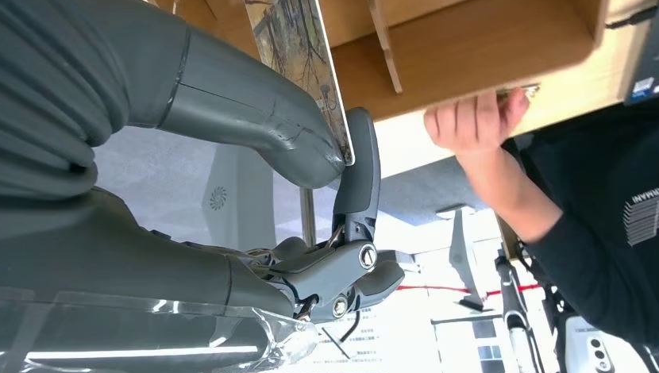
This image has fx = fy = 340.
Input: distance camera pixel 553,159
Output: ~682 mm
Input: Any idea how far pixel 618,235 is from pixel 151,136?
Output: ~1970 mm
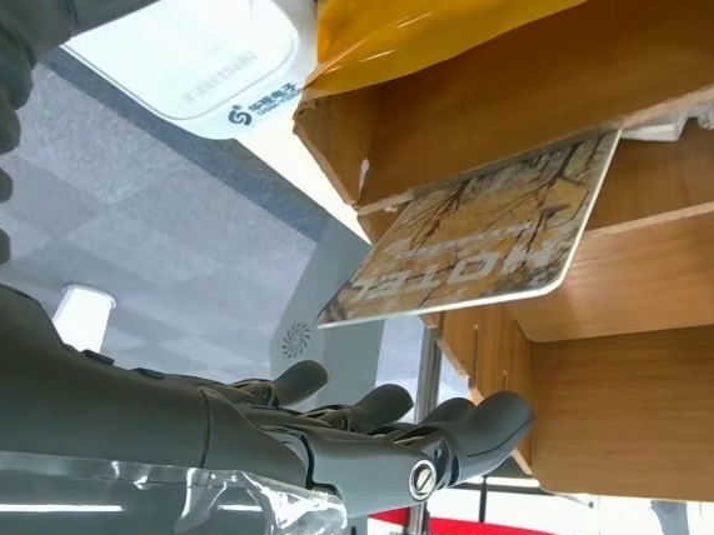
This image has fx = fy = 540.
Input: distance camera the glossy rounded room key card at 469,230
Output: ~113 mm
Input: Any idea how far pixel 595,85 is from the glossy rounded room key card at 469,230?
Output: ~46 mm
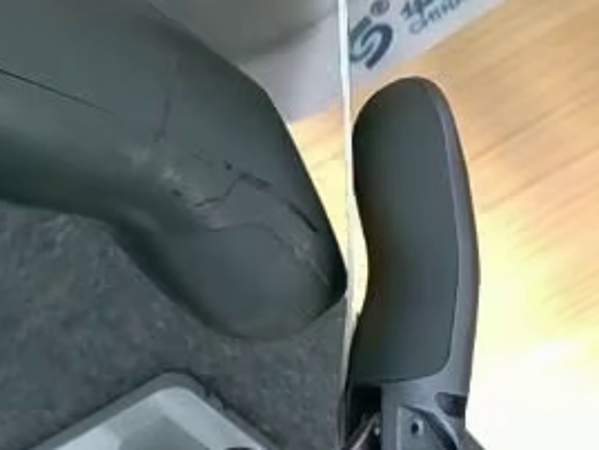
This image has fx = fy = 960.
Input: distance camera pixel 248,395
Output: ~1435 mm
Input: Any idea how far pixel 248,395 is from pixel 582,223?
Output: ~1230 mm
